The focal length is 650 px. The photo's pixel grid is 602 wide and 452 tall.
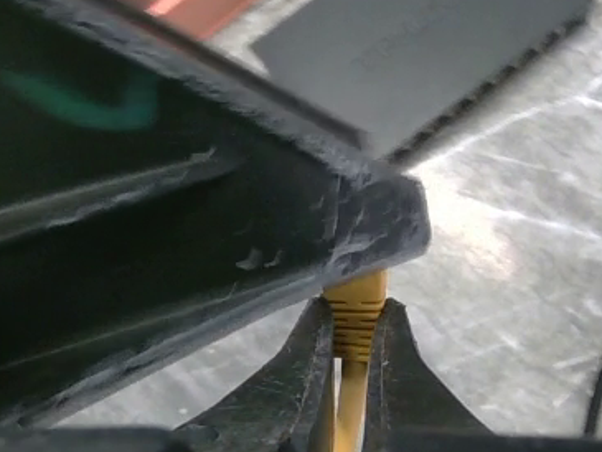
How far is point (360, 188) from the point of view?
99 millimetres

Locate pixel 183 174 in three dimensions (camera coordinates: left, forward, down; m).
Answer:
(0.016, 0.091, -0.007)

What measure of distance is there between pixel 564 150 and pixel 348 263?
0.885ft

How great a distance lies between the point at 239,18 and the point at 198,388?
0.713 ft

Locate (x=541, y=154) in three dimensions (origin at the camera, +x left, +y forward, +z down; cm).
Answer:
(-12.9, 33.5, -3.9)

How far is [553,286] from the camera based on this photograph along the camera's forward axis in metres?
0.322

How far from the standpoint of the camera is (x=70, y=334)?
0.096 m

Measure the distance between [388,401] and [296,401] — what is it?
0.041 feet

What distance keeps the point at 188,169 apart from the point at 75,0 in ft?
0.082

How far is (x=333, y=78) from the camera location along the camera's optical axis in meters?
0.349

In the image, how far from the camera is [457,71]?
0.331m

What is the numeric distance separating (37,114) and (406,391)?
60mm

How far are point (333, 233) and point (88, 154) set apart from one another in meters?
0.036

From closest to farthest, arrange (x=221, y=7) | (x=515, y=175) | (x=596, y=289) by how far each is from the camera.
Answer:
(x=596, y=289) < (x=515, y=175) < (x=221, y=7)

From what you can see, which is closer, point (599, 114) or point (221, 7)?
point (599, 114)

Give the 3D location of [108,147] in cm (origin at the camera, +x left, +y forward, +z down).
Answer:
(2.5, 8.7, -1.0)

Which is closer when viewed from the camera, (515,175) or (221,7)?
(515,175)

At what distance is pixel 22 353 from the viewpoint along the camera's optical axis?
95 mm

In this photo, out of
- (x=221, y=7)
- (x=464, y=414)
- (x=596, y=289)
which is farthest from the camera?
(x=221, y=7)

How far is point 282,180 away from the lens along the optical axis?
95 mm

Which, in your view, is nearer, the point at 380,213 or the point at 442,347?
the point at 380,213

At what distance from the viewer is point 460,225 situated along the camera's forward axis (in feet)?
1.116

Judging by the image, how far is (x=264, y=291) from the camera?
10.0 centimetres
